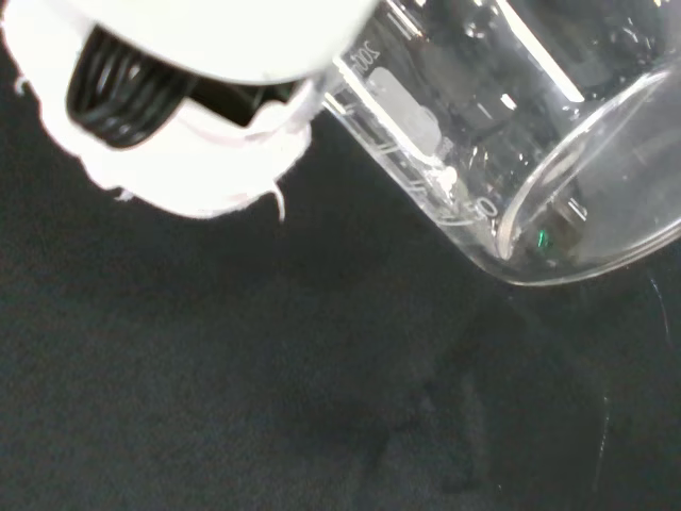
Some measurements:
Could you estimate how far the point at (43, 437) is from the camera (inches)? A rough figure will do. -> 9in
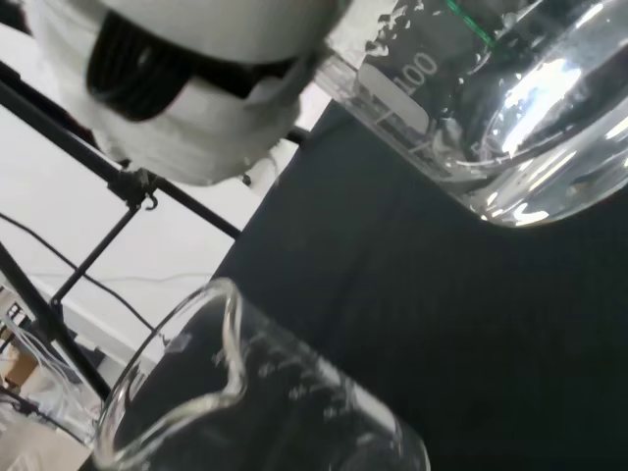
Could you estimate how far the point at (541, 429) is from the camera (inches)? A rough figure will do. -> 8in
